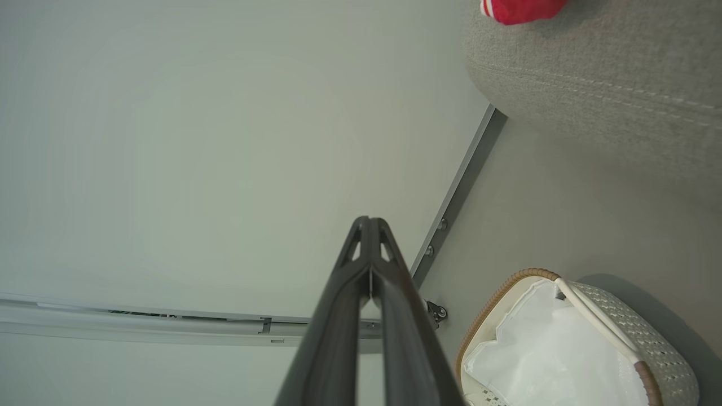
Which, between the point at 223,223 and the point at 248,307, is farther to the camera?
the point at 248,307

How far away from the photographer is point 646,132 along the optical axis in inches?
5.94

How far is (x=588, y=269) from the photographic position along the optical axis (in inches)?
17.35

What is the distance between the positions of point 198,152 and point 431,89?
516 millimetres

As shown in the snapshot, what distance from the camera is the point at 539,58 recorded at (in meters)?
0.206

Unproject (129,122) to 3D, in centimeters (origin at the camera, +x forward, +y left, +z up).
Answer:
(51.8, 45.0, 15.8)

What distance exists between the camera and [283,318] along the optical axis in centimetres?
86.6

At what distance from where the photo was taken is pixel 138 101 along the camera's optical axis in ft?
1.653

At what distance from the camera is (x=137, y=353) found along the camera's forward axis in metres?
0.637

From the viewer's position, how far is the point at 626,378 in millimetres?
308

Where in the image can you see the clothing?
[519,8]

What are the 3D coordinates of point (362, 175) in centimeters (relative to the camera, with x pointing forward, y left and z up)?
(67.4, -0.3, 6.8)

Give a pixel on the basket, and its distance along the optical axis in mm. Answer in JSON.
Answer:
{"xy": [648, 338], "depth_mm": 288}

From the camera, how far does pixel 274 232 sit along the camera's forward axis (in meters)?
0.711

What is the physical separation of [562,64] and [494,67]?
8.6 centimetres

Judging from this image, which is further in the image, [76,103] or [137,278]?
[137,278]

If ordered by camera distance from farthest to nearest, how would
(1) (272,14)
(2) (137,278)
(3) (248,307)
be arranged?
(3) (248,307) > (2) (137,278) > (1) (272,14)

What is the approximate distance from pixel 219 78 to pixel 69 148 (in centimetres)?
33.2

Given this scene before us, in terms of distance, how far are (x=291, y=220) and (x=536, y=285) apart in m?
0.535

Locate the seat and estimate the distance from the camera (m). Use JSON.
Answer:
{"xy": [592, 84], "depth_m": 0.170}
